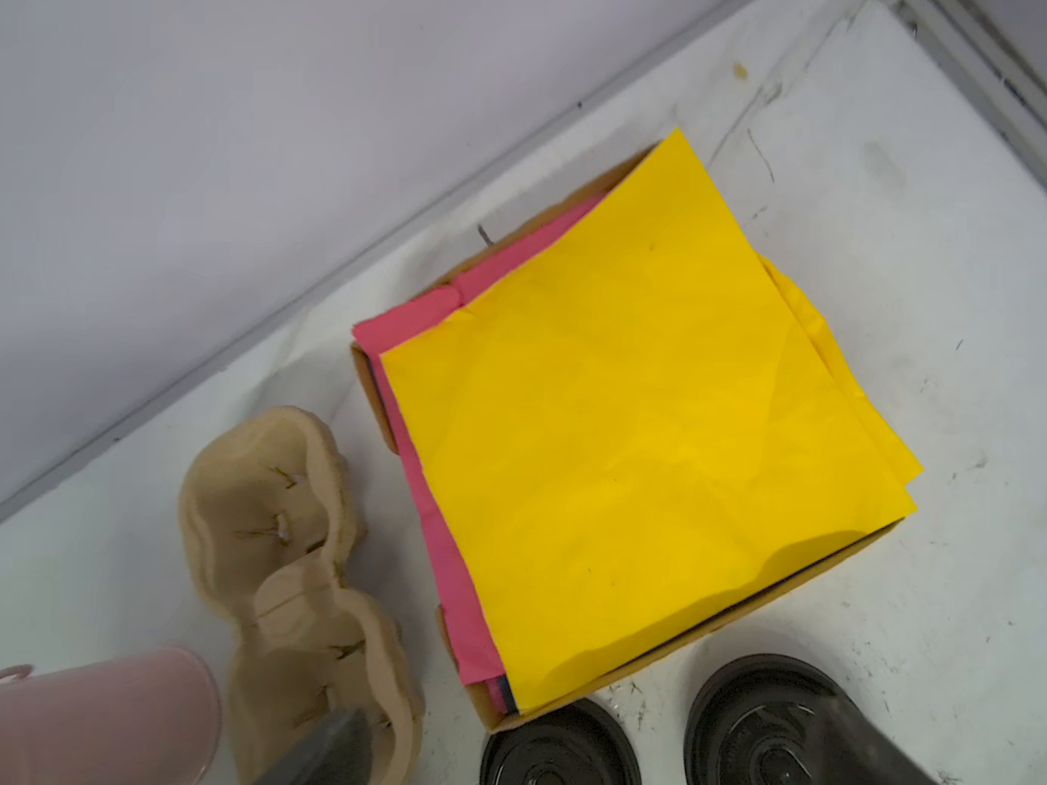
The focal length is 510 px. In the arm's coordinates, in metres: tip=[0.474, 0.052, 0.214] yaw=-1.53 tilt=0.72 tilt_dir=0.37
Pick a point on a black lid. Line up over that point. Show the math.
Black lid: at (559, 769)
Spot straight below the gripper: (668, 622)
Gap right in the picture ≈ -0.062 m
Gap up in the picture ≈ -0.073 m
Picture right, in the arm's axes = (cos(yaw), sin(yaw)) = (cos(-1.53), sin(-1.53)) = (0.041, -0.999)
Picture up, in the arm's axes = (-sin(yaw), cos(yaw)) = (0.999, 0.041)
Move = gap right · picture right + gap up · picture up = -0.062 · (0.041, -0.999) + (-0.073) · (0.999, 0.041) = (-0.075, 0.059) m
Goal = tip + move = (0.474, 0.052) + (-0.075, 0.059) = (0.399, 0.111) m
Length of the move = √((-0.075)² + 0.059²) = 0.095 m
Already lined up (within 0.02 m)? 0.095 ≥ 0.02, so no
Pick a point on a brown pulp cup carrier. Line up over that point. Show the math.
Brown pulp cup carrier: at (272, 526)
Spot straight below the gripper: (668, 622)
Gap right in the picture ≈ -0.254 m
Gap up in the picture ≈ 0.046 m
Picture right, in the arm's axes = (cos(yaw), sin(yaw)) = (cos(-1.53), sin(-1.53)) = (0.041, -0.999)
Picture up, in the arm's axes = (-sin(yaw), cos(yaw)) = (0.999, 0.041)
Move = gap right · picture right + gap up · picture up = -0.254 · (0.041, -0.999) + 0.046 · (0.999, 0.041) = (0.036, 0.256) m
Goal = tip + move = (0.474, 0.052) + (0.036, 0.256) = (0.510, 0.308) m
Length of the move = √(0.036² + 0.256²) = 0.259 m
Already lined up (within 0.02 m)? 0.259 ≥ 0.02, so no
